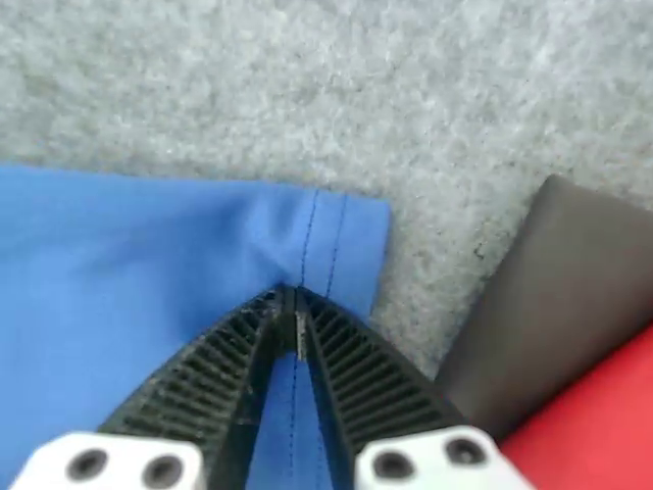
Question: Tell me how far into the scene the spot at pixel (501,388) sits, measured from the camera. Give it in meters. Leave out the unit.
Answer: 0.122

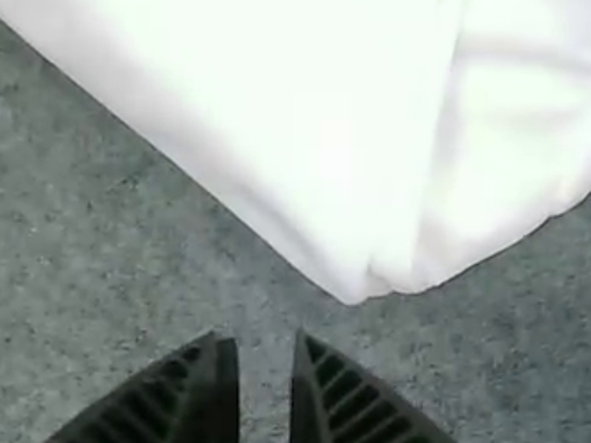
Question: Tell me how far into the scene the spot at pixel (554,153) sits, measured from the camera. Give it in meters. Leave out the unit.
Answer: 0.186

